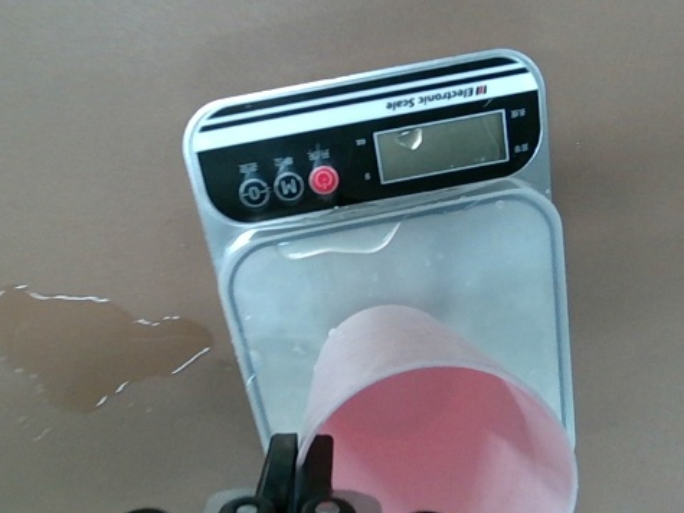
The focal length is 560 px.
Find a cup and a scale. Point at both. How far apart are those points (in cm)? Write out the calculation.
Cup: at (438, 431), depth ≈ 21.9 cm
Scale: at (354, 193), depth ≈ 23.2 cm
Offset in the image plane ≈ 10.0 cm
Depth offset = 23.2 - 21.9 = 1.3 cm
Straight-line distance = √(offset in the image plane² + depth offset²) = √(10.0² + 1.3²) = 10.1 cm
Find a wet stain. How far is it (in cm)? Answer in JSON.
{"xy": [82, 349], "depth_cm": 27.1}
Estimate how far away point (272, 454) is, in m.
0.147
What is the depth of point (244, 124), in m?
0.222
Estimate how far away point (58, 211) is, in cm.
24.9
